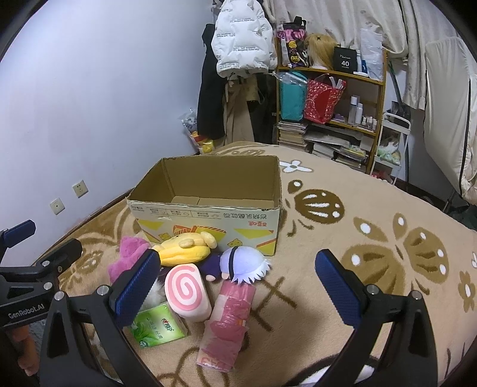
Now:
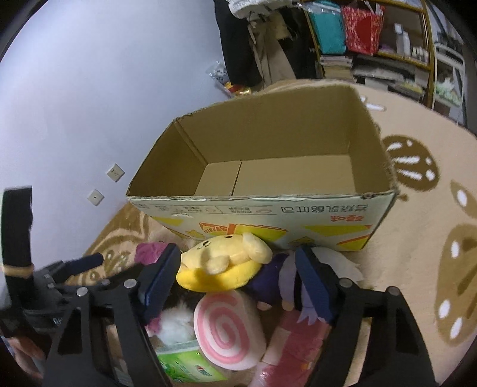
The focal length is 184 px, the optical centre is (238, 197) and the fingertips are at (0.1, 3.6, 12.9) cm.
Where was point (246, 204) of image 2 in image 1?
[206, 210]
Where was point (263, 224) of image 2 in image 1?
[213, 226]
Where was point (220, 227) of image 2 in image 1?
[187, 229]
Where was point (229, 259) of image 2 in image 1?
[193, 240]
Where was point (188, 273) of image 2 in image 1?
[165, 251]
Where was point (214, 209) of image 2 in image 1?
[189, 213]
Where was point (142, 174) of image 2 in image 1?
[138, 189]
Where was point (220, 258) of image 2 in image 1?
[187, 239]
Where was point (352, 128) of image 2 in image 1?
[275, 182]
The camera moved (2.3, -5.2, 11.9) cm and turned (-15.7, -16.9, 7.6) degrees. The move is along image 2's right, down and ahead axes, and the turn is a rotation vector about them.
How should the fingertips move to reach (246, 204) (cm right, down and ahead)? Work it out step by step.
Same point in image 1: (206, 210)
Lens distortion: small
With the camera's turn undone = (206, 210) rotated by (15.7, 16.9, -7.6) degrees = (259, 159)
Shift in y = 159 - 204 = -45 px
Pixels from centre = 159 - 197 = -38 px
Depth = (focal length × move down - pixels from centre × move ahead) / shift = (184 × (-5.2) - (-38) × 11.9) / (-45) = (-956.8 - (-452.2)) / (-45) = -504.6 / (-45) = 11.2 cm
Right of the camera = (x - centre x) × depth / focal length = (246 - 238) × 11.2 / 184 = 0.5 cm
Down from the camera = (y - centre y) × depth / focal length = (204 - 197) × 11.2 / 184 = 0.4 cm
From the fingertips = (right, down, depth) - fingertips = (0.5, 0.4, 11.2) - (0.1, 3.6, 12.9) = (0.4, -3.2, -1.7) cm
Would the fingertips close on that exact spot? no
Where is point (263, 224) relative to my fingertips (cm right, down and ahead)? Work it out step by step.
Same point in image 1: (213, 226)
Lens distortion: small
With the camera's turn undone = (213, 226) rotated by (15.7, 16.9, -7.6) degrees = (269, 174)
Shift in y = 174 - 224 = -50 px
Pixels from centre = 174 - 197 = -23 px
Depth = (focal length × move down - pixels from centre × move ahead) / shift = (184 × (-5.2) - (-23) × 11.9) / (-50) = (-956.8 - (-273.7)) / (-50) = -683.1 / (-50) = 13.7 cm
Right of the camera = (x - centre x) × depth / focal length = (263 - 238) × 13.7 / 184 = 1.9 cm
Down from the camera = (y - centre y) × depth / focal length = (224 - 197) × 13.7 / 184 = 2.0 cm
From the fingertips = (right, down, depth) - fingertips = (1.9, 2.0, 13.7) - (0.1, 3.6, 12.9) = (1.8, -1.6, 0.8) cm
Would the fingertips close on that exact spot? maybe
